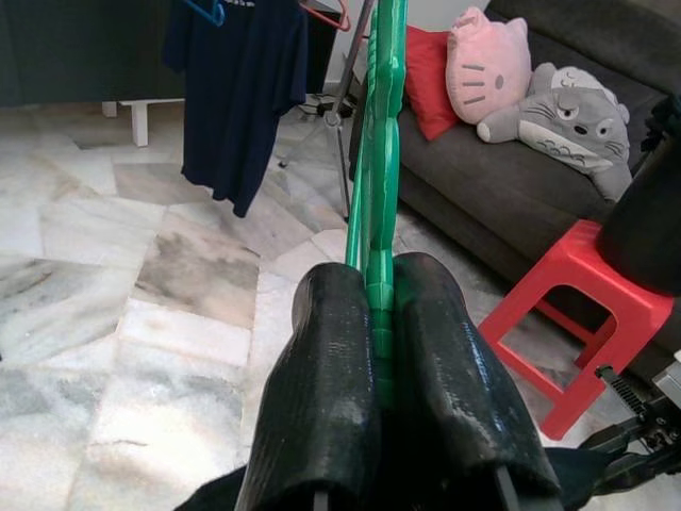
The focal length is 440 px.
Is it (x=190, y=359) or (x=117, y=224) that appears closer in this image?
(x=190, y=359)

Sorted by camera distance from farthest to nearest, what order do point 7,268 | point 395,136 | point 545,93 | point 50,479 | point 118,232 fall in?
point 545,93 → point 118,232 → point 7,268 → point 50,479 → point 395,136

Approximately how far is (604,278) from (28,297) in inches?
51.30

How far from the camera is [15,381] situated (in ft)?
2.736

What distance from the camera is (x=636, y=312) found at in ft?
3.016

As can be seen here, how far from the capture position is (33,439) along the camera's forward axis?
2.526ft

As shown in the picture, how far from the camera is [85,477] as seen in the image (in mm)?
747

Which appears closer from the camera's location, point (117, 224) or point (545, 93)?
point (117, 224)

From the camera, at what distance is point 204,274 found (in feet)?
3.806

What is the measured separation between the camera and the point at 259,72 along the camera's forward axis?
1028 mm

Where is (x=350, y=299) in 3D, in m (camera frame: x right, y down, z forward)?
(0.001, 0.008, 0.076)

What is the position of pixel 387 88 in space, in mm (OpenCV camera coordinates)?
(9, -32, 84)

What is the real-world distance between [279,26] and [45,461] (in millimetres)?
977

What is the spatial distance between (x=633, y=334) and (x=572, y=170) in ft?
2.040

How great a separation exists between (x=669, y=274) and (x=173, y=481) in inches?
42.34

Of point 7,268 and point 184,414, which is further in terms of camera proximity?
point 7,268

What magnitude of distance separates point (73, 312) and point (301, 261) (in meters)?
0.602

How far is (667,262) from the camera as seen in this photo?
0.886 metres

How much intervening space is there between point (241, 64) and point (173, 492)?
91.5 cm

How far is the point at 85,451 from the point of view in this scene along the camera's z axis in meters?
0.776

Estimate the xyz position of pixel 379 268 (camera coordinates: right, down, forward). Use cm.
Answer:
(0.7, 0.3, 8.2)

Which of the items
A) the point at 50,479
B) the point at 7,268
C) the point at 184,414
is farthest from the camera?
the point at 7,268

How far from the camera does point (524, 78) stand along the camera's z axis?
4.806ft
